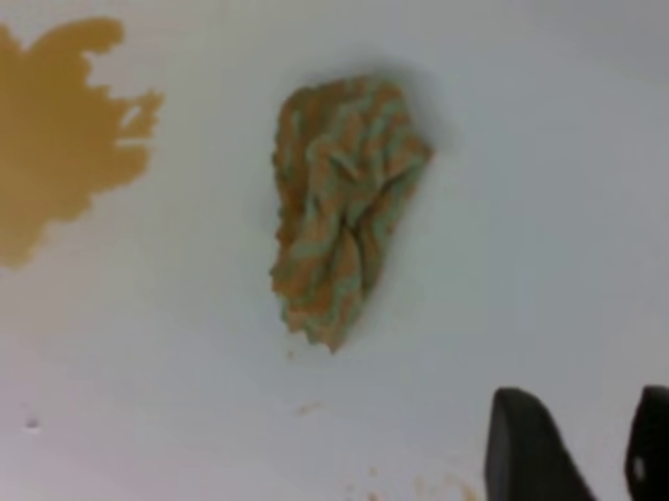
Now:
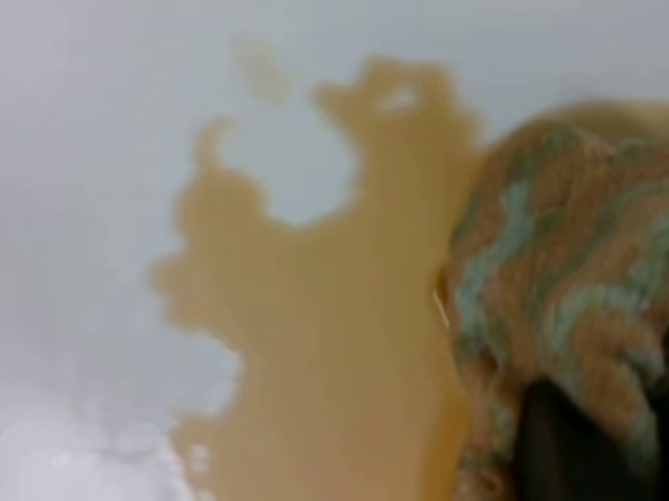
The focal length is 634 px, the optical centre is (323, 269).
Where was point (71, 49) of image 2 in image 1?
out of view
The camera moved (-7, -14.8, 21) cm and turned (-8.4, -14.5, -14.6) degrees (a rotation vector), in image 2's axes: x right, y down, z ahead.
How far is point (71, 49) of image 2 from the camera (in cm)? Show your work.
In image 1: out of view, so can't triangulate
Estimated depth ~ 14.1 cm
